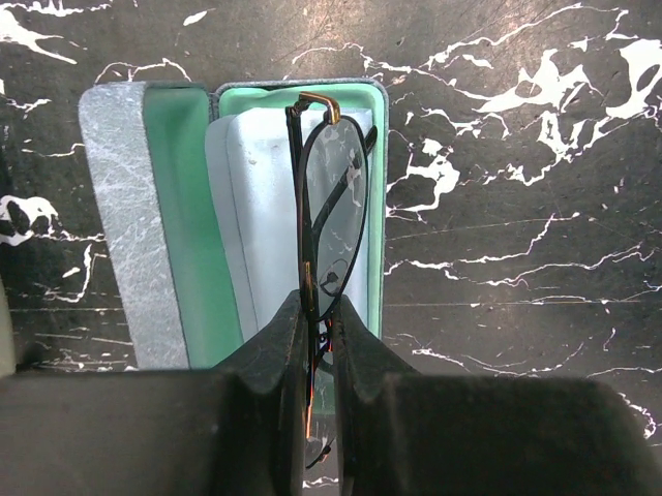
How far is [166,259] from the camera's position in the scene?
106 mm

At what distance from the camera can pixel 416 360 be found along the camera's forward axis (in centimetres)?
21.0

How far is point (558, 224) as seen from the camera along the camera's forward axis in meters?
0.18

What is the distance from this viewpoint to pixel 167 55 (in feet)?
0.54

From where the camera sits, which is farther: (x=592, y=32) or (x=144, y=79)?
(x=144, y=79)

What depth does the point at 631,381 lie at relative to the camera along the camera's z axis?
204 mm

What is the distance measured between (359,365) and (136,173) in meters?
0.07

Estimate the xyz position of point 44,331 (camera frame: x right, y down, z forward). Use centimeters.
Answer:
(-15.8, 4.6, 22.7)

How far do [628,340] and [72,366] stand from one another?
0.30 meters

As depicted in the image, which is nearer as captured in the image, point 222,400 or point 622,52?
point 222,400

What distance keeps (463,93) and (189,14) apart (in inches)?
4.44

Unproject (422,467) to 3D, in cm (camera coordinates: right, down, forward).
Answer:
(0.7, 1.6, 2.9)

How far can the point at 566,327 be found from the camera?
19.6 cm

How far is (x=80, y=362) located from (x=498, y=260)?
235 millimetres

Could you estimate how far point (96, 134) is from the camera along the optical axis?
0.10m

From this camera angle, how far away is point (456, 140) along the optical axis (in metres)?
0.17

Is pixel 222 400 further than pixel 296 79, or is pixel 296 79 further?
pixel 296 79

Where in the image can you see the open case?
(186, 227)
